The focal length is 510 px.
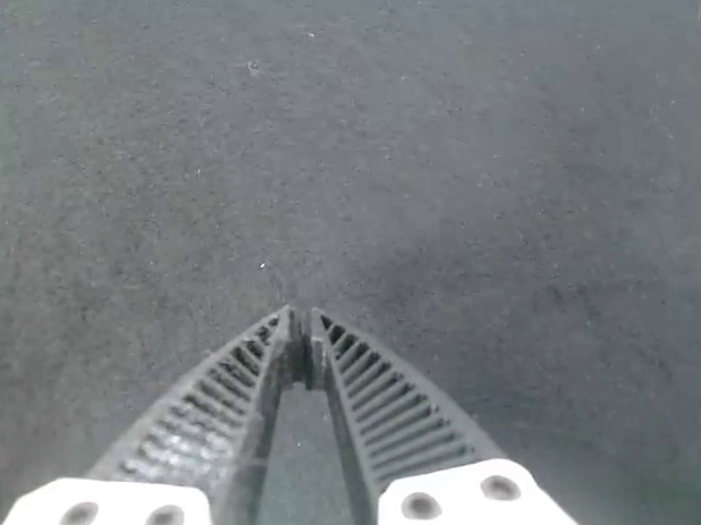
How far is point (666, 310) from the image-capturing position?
16.5 centimetres

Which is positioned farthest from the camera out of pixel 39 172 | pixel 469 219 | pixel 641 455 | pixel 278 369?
pixel 39 172

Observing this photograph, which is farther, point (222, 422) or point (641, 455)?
point (641, 455)

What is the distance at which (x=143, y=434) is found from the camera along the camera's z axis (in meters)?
0.088

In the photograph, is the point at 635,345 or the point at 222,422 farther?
the point at 635,345

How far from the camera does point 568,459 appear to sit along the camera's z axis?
156 mm

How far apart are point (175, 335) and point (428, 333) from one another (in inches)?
3.43

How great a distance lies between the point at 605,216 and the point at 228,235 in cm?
13.1

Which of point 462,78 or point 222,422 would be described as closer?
point 222,422

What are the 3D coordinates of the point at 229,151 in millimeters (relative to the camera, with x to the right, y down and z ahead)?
(-47, -43, 198)

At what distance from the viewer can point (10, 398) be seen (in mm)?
179

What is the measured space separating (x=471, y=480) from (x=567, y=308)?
0.105m

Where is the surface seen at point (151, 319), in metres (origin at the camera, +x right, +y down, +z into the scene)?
(-0.070, 0.020, 0.182)

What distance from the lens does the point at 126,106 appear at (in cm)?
20.9

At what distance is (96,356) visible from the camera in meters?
0.180

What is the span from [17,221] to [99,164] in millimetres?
38

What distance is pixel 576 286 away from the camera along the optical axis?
0.170 meters

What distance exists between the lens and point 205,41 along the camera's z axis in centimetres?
21.4

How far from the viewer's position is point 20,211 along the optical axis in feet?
0.655

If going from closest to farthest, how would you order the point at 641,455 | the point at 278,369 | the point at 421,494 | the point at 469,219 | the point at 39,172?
the point at 421,494 → the point at 278,369 → the point at 641,455 → the point at 469,219 → the point at 39,172

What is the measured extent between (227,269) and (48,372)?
2.81 inches

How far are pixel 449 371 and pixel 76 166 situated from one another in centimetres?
16.2

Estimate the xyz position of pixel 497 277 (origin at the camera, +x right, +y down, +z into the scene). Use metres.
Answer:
(0.049, 0.005, 0.173)
